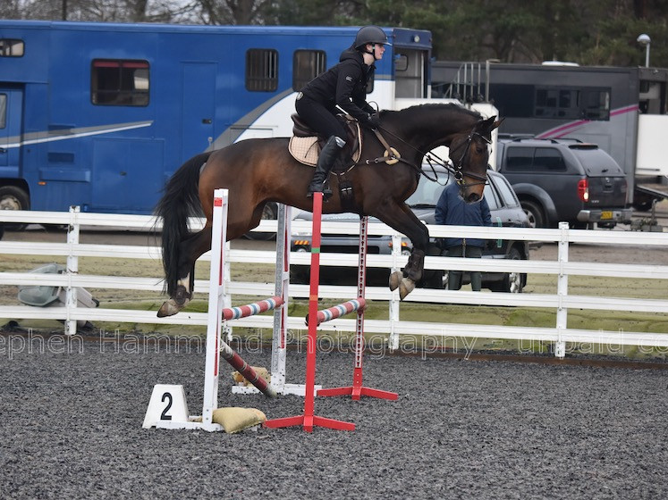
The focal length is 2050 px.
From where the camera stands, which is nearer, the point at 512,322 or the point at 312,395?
the point at 312,395

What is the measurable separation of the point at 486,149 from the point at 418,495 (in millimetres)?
6214

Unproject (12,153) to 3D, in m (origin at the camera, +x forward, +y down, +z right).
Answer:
(40.12, -1.90, -6.29)

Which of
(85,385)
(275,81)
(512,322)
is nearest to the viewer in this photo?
(85,385)

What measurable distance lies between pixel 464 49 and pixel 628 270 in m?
56.3

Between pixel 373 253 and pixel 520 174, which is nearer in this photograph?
pixel 373 253

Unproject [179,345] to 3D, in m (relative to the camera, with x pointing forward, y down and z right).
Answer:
(21.15, 0.98, -1.59)

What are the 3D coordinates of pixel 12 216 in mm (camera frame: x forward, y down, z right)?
(21871, -357, -3431)

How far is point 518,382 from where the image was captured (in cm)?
1795

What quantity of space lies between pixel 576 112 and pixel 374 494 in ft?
159

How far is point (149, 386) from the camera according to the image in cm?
1672

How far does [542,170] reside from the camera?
146 feet

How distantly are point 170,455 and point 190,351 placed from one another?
8.23 meters

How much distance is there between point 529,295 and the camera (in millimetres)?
20752

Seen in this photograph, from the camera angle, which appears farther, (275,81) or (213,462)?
(275,81)

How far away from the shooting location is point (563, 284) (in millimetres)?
20612

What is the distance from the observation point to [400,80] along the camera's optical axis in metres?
41.1

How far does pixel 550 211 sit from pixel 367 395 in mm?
24705

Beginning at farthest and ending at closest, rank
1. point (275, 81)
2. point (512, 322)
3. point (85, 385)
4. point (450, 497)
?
point (275, 81) → point (512, 322) → point (85, 385) → point (450, 497)

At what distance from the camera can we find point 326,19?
79.2 m

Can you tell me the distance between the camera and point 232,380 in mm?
17608

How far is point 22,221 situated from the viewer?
856 inches

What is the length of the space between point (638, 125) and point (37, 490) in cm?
4860
